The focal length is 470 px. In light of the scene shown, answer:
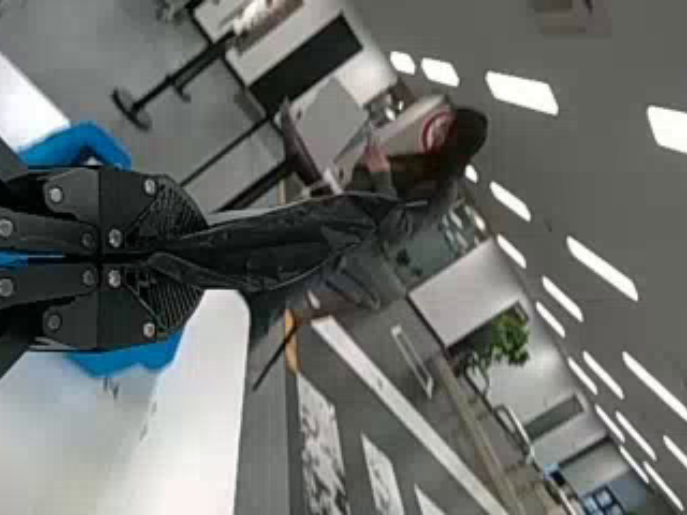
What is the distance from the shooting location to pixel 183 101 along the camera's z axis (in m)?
4.695

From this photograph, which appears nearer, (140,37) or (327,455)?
(327,455)

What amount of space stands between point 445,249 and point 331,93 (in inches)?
284.94

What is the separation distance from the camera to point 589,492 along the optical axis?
24.490 feet

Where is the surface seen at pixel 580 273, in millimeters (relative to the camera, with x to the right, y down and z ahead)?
(2935, 199, 5686)

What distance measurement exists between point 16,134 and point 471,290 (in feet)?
27.633

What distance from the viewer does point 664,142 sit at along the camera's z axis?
2863mm

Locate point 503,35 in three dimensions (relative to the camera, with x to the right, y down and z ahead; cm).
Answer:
(137.5, -191.1, 394.5)

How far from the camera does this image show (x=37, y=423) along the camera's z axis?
39.0 centimetres

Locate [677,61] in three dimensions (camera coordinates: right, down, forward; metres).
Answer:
(1.784, -1.051, 2.429)

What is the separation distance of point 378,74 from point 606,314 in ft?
16.473

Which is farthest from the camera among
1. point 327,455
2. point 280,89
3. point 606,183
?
point 280,89

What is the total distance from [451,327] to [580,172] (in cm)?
475.2

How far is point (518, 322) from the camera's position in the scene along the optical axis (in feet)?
27.516

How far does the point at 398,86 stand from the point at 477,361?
196.98 inches

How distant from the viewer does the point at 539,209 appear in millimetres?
5669

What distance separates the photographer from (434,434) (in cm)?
518.9

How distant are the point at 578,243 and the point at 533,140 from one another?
4.357 feet

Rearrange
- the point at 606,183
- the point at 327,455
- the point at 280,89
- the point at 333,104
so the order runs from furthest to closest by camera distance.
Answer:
the point at 280,89 → the point at 606,183 → the point at 327,455 → the point at 333,104

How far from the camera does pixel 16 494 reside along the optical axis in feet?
1.121

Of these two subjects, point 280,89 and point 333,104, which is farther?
point 280,89

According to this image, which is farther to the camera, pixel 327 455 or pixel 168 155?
pixel 168 155

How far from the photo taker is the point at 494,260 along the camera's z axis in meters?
8.537
